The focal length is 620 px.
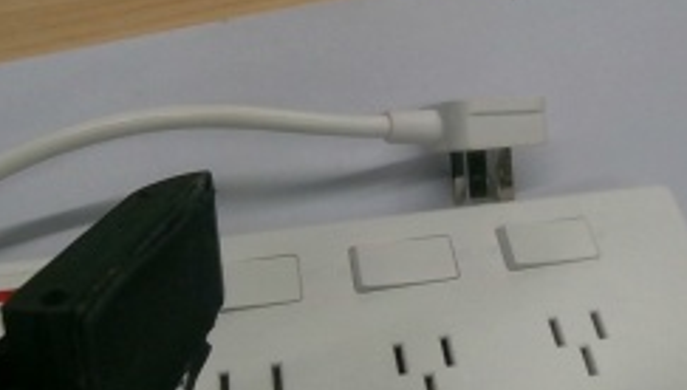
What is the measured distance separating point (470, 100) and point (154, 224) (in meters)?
0.13

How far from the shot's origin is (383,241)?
178 mm

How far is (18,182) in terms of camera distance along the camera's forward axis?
8.39 inches

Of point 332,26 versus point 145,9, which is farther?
point 145,9

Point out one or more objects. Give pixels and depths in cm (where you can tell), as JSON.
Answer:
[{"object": "sockets", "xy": [498, 346], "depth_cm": 16.3}, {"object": "white plug", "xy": [484, 137], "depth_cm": 18.9}, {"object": "white cable", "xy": [86, 137]}]

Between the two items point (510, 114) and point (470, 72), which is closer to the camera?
point (510, 114)

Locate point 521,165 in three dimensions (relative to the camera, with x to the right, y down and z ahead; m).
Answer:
(0.067, -0.011, 0.223)

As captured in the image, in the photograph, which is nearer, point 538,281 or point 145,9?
point 538,281

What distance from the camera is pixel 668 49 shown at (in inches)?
10.14

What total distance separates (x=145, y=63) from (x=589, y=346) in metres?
0.19

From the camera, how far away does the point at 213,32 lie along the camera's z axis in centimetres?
25.1

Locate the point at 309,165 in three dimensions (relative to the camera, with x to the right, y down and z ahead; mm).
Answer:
(-11, -11, 220)

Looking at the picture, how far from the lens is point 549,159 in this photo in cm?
22.5

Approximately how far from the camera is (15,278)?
0.548 ft

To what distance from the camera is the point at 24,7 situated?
28.5 cm

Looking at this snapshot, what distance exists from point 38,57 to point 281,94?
0.300ft

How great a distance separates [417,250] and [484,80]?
99 mm

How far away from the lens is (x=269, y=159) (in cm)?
22.1
